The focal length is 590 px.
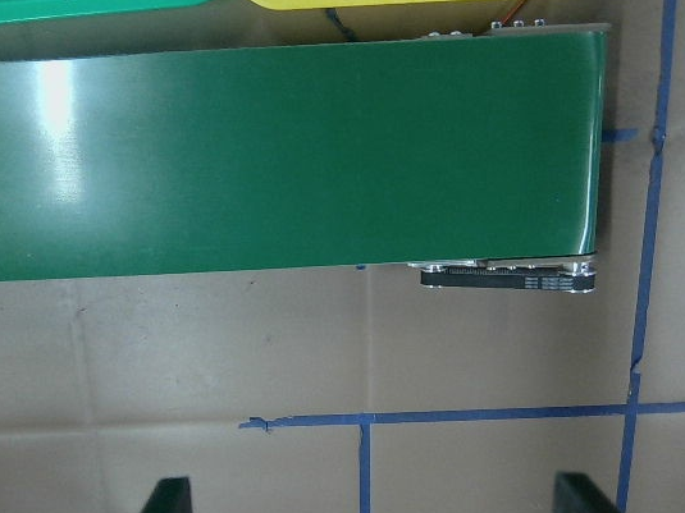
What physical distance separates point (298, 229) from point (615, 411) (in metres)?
0.338

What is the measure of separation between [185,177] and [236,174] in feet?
0.115

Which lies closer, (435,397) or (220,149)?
(220,149)

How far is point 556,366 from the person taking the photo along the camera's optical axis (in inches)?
20.49

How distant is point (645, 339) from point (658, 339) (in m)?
0.011

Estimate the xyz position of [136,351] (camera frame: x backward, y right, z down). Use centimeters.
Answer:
(-50.7, -17.8, 8.2)

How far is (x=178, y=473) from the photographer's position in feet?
1.753

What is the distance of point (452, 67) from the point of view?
39.4 cm

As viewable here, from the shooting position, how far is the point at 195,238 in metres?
0.412

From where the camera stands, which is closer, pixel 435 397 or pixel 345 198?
pixel 345 198

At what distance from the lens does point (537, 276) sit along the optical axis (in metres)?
0.440

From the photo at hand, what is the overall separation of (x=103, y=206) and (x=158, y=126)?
0.224ft

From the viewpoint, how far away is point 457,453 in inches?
21.12

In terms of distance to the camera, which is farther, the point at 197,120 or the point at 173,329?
the point at 173,329

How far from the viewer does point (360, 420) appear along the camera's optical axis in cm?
52.7

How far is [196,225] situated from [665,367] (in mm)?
419

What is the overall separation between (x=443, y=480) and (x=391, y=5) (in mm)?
410

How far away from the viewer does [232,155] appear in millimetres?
401

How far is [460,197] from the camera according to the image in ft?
1.351

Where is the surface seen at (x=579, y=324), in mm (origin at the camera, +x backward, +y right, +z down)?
(-512, 204, 59)

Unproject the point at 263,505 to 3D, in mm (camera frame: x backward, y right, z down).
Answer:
(-544, -74, 232)
